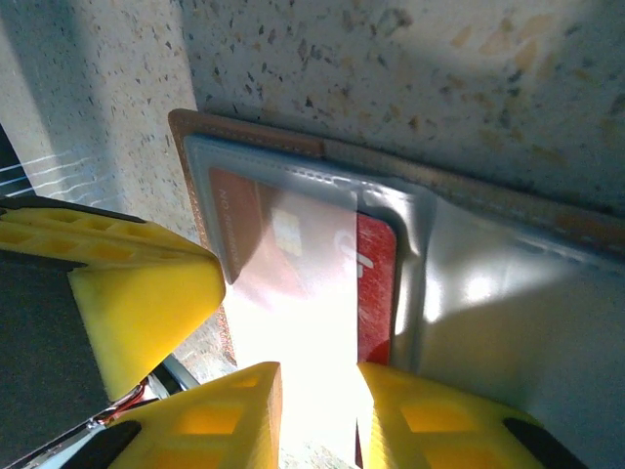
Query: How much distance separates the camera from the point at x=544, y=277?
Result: about 2.1 inches
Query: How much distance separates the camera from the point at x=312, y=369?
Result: about 4.5 inches
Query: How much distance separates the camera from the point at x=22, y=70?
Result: about 9.8 inches
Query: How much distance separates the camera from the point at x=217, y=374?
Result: about 8.9 inches
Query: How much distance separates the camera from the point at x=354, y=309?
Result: about 3.4 inches
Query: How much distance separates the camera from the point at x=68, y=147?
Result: about 9.8 inches
